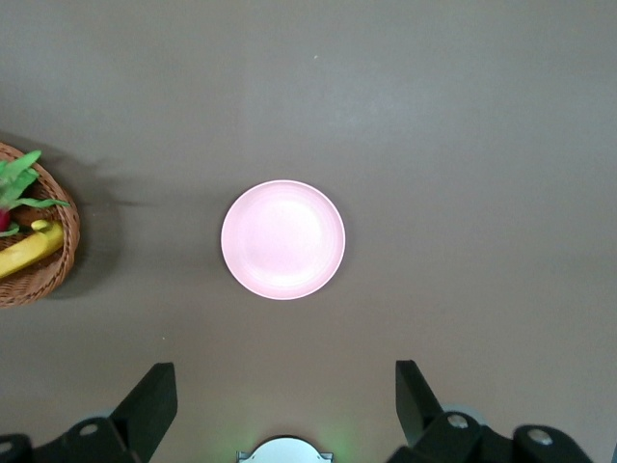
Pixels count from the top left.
the point at (429, 401) depth (from camera): 11.6 cm
distance from camera to the pale pink plate at (284, 240): 61.3 cm
the point at (380, 200) observed depth: 61.3 cm
